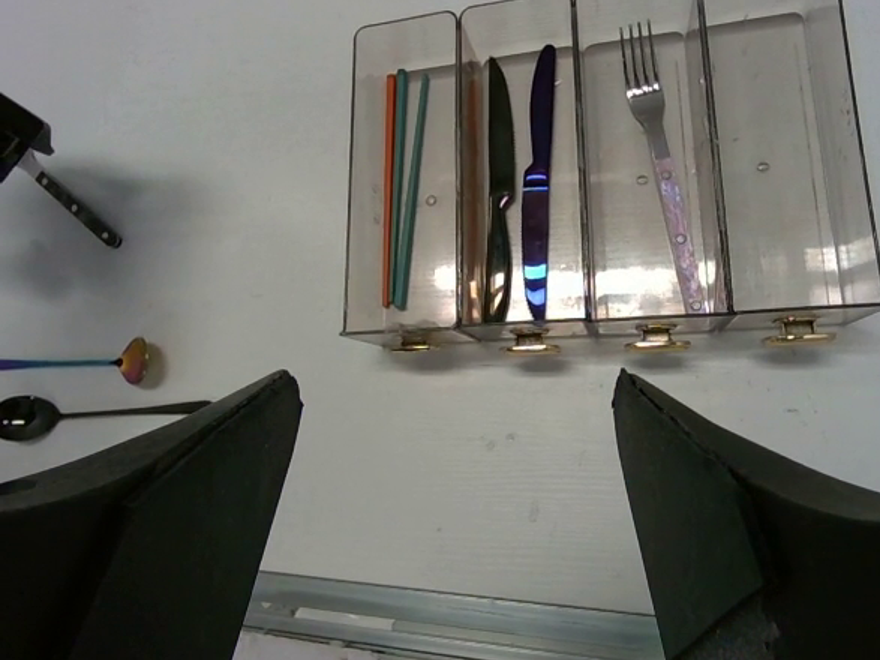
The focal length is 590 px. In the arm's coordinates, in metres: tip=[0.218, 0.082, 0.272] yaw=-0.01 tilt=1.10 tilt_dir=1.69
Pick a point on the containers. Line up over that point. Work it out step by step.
Containers: at (600, 5)
Spot straight below the gripper: (569, 419)
Error right in the image: about 0.034 m
Error up in the image: about 0.276 m
Image right, in the arm's axes = (cos(yaw), sin(yaw)) = (cos(-0.01), sin(-0.01)) = (1.000, -0.010)
Image up, in the arm's axes = (-sin(yaw), cos(yaw)) = (0.010, 1.000)
Move = error right * image right + error up * image up = 0.034 * (1.000, -0.010) + 0.276 * (0.010, 1.000) = (0.037, 0.276) m
Goal = tip + move = (0.218, 0.082) + (0.037, 0.276) = (0.255, 0.358) m
Distance to move = sqrt(0.037^2 + 0.276^2) = 0.278 m
Lined up to begin with (within 0.02 m)? 0.278 >= 0.02, so no
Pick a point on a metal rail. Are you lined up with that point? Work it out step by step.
Metal rail: at (450, 620)
Spot straight below the gripper: (569, 419)
Error right in the image: about -0.085 m
Error up in the image: about -0.136 m
Image right, in the arm's axes = (cos(yaw), sin(yaw)) = (cos(-0.01), sin(-0.01)) = (1.000, -0.010)
Image up, in the arm's axes = (-sin(yaw), cos(yaw)) = (0.010, 1.000)
Move = error right * image right + error up * image up = -0.085 * (1.000, -0.010) + (-0.136) * (0.010, 1.000) = (-0.086, -0.135) m
Goal = tip + move = (0.218, 0.082) + (-0.086, -0.135) = (0.132, -0.053) m
Distance to move = sqrt((-0.086)^2 + (-0.135)^2) = 0.160 m
Lined up (within 0.02 m)? 0.160 >= 0.02, so no
